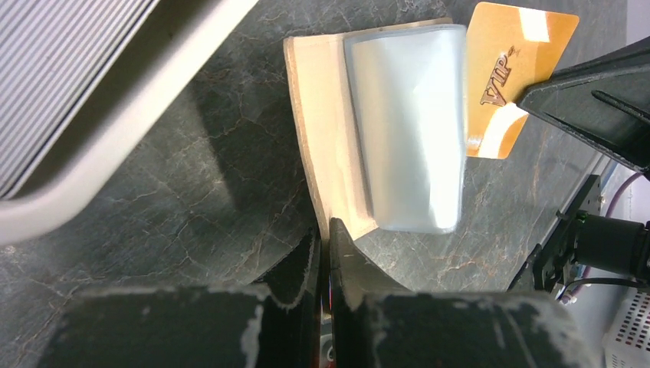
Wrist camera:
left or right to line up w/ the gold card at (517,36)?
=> Right.
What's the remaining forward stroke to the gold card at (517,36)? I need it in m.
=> Something like 0.09 metres.
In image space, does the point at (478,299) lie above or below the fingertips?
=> In the picture, the point at (478,299) is below the fingertips.
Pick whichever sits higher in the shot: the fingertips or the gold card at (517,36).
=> In the shot, the gold card at (517,36) appears higher than the fingertips.
